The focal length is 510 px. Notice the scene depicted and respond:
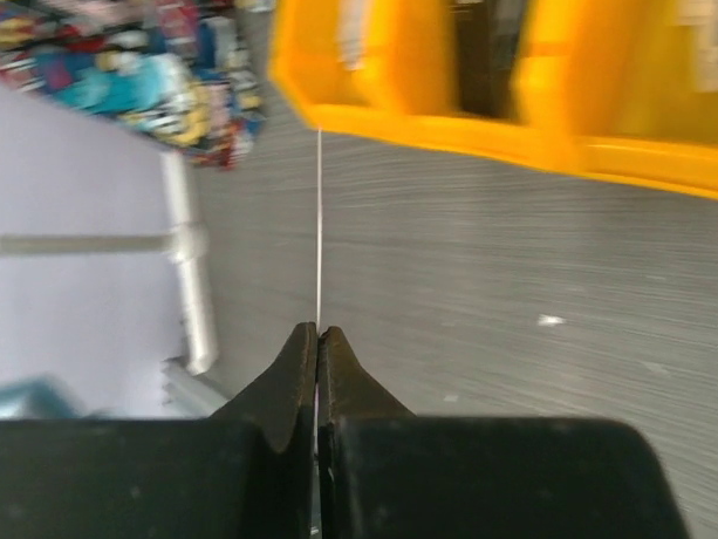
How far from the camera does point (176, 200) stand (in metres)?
0.72

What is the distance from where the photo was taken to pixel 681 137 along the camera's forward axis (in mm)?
267

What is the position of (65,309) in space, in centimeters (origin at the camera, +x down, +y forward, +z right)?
(6.2, 74.1, -44.9)

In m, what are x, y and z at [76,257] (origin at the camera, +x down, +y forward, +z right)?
(-0.019, 0.744, -0.431)

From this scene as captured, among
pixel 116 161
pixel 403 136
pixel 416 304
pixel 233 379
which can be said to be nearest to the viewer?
pixel 403 136

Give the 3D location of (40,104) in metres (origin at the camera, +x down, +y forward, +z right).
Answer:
(-0.234, 0.688, -0.453)

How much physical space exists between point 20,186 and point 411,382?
2.033 ft

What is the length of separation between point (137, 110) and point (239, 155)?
0.534ft

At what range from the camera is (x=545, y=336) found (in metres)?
0.34

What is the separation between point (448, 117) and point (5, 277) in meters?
0.67

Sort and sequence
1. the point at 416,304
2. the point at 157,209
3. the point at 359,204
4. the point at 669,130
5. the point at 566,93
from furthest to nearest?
the point at 157,209
the point at 359,204
the point at 416,304
the point at 669,130
the point at 566,93

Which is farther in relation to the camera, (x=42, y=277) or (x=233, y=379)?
(x=42, y=277)

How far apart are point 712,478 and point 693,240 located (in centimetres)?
12.4

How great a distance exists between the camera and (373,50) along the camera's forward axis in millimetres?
320

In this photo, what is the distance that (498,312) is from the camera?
14.18 inches

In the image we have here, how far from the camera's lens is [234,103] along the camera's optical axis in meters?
0.60

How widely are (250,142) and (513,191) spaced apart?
356 mm

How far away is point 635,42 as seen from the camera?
269mm

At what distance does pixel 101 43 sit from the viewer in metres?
0.62

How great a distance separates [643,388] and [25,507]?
0.32 m

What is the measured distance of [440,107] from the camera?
1.175 ft

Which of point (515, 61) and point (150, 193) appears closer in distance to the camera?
point (515, 61)

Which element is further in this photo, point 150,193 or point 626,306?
point 150,193
